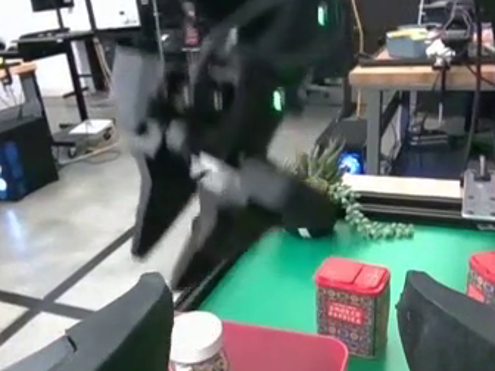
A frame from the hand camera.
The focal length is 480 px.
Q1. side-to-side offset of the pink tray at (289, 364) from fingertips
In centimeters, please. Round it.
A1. 3 to the right

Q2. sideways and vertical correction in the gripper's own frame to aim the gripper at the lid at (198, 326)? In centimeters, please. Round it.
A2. 4 to the left / 16 down

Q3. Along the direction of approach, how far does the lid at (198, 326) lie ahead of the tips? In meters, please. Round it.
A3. 0.23

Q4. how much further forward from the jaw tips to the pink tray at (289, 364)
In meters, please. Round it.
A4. 0.27

